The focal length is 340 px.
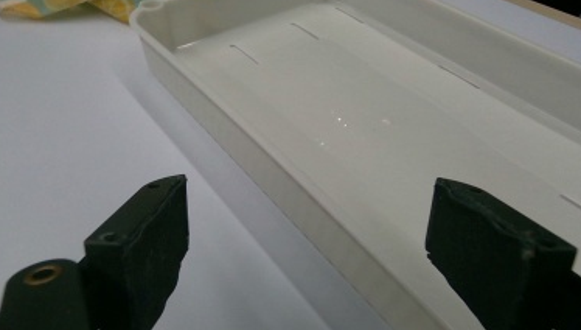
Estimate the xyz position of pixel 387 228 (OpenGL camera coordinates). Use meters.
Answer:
(0.049, -0.032, -0.174)

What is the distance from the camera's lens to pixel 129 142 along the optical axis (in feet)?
0.643

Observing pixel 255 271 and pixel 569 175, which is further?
pixel 569 175

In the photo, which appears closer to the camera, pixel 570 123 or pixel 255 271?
pixel 255 271

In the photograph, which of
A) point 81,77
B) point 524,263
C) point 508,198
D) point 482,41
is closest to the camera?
point 524,263

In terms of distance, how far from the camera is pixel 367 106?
23.4 centimetres

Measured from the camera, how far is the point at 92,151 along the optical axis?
0.620 ft

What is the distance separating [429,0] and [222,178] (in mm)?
215

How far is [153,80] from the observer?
0.769 ft

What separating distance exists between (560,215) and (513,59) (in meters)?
0.116

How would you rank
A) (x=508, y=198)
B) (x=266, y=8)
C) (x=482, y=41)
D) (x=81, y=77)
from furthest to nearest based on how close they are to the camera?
1. (x=266, y=8)
2. (x=482, y=41)
3. (x=81, y=77)
4. (x=508, y=198)

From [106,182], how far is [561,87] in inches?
11.37

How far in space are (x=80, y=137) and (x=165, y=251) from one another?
0.154m

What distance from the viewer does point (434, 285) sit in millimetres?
156

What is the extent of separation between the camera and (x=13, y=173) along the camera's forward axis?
0.175m

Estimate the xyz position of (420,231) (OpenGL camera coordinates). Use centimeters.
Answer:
(6.6, -3.4, -17.4)

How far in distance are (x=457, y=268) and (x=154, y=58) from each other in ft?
0.657

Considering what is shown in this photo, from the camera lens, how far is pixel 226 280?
0.149 metres

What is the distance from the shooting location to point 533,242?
0.223 ft

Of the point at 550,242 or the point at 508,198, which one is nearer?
the point at 550,242

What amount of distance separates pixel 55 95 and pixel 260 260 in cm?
18.0

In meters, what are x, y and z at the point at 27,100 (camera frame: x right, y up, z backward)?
(-0.172, 0.042, -0.212)

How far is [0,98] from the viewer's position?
211 millimetres
